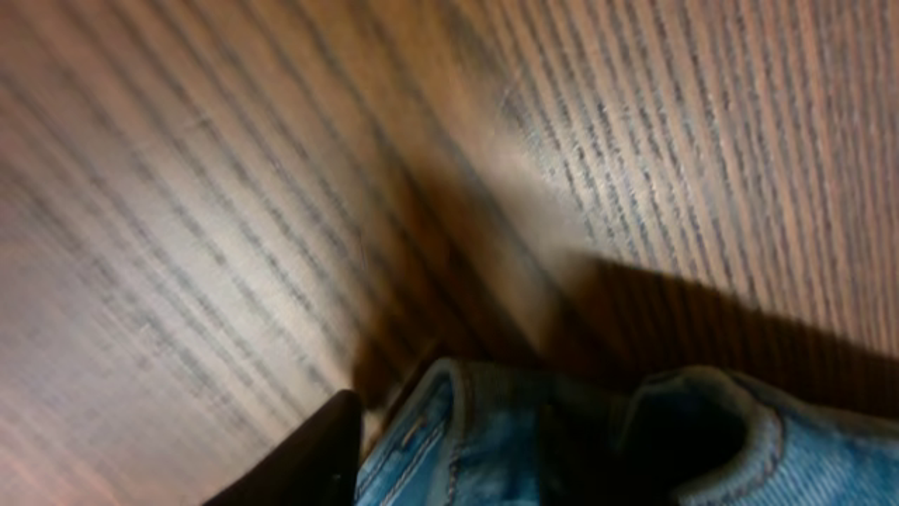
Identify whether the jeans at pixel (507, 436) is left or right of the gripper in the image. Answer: Right
